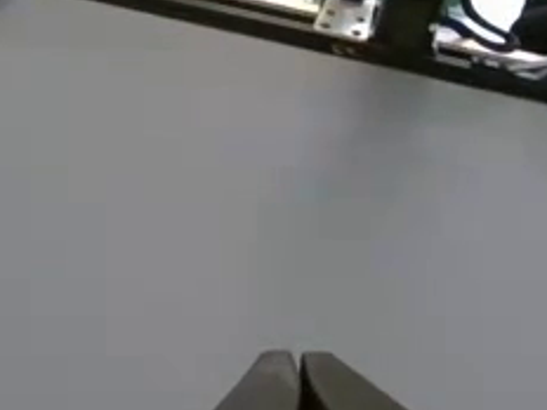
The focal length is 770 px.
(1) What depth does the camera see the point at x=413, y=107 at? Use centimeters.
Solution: approximately 67 cm
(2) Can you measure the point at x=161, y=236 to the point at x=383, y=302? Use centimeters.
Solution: approximately 13 cm
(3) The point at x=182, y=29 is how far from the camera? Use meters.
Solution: approximately 0.74 m
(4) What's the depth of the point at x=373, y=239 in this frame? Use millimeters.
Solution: approximately 463 mm
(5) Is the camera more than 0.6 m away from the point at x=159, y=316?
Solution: no
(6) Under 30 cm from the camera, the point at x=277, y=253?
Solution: no
